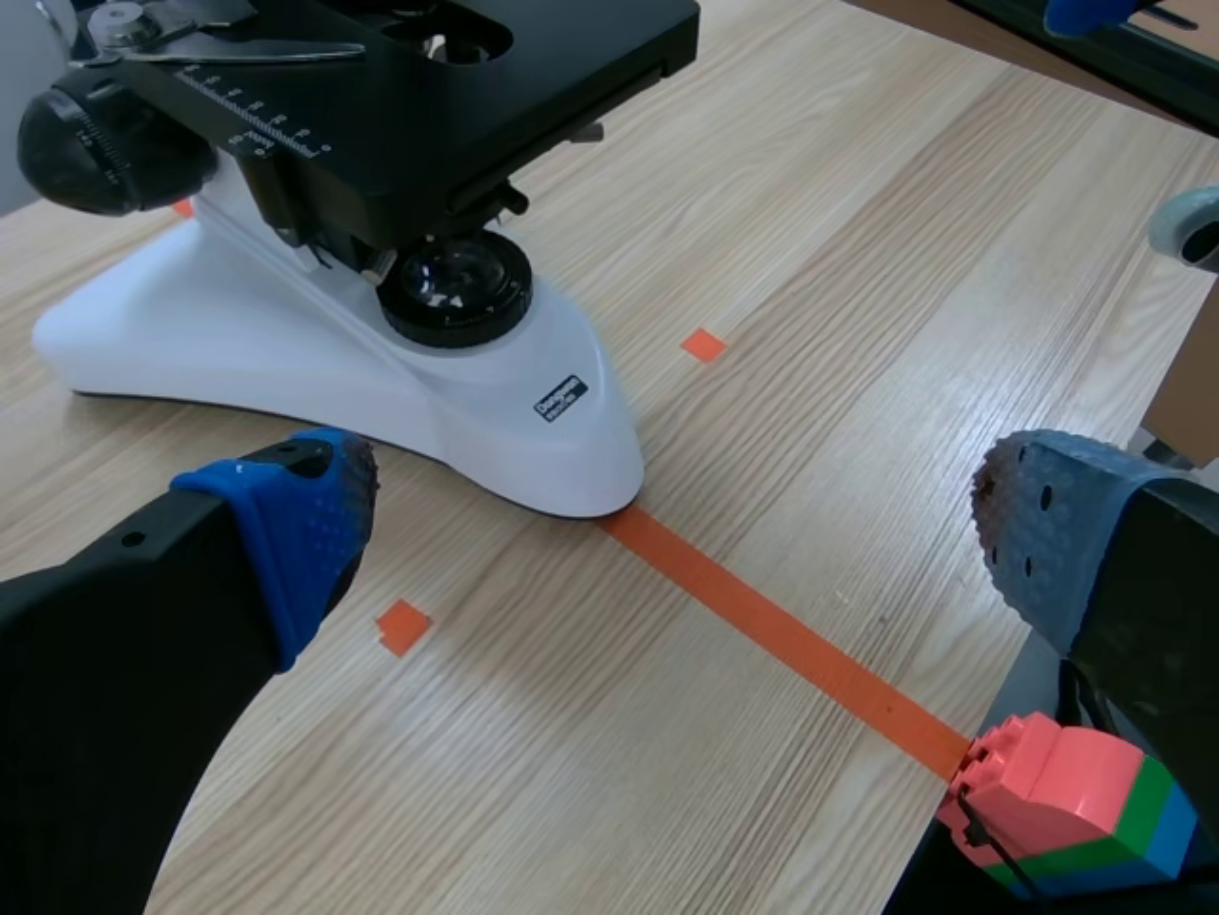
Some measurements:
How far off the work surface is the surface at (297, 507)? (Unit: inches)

Its height is 8.5 in.

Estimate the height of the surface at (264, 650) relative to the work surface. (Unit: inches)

Its height is 8.2 in.

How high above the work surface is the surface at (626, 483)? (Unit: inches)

Its height is 0.9 in.

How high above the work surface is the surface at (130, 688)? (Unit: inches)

Its height is 8.9 in.

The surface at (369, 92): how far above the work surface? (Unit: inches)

It's 7.1 in up.

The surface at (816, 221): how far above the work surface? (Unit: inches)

It's 0.0 in up.

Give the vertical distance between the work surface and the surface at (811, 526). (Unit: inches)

It's 0.0 in up.

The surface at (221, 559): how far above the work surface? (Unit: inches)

It's 8.8 in up.

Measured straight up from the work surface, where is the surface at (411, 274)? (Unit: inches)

It's 3.5 in up.

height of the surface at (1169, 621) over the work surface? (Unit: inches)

Its height is 8.8 in.

